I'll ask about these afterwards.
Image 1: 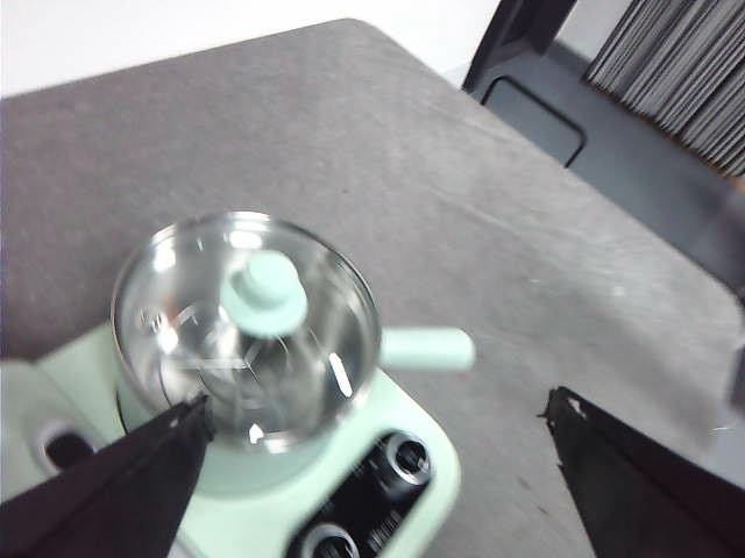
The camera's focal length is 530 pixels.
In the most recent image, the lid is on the left.
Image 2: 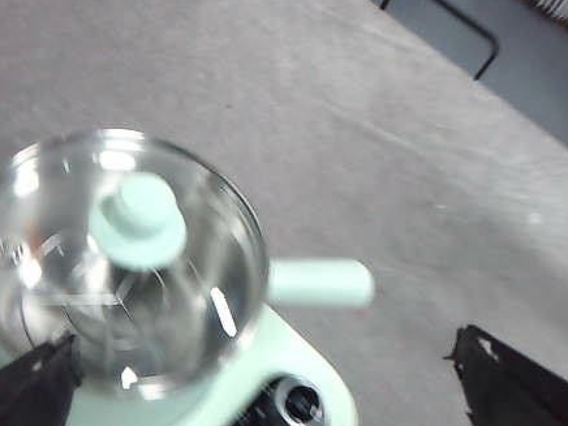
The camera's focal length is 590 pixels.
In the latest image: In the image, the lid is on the left.
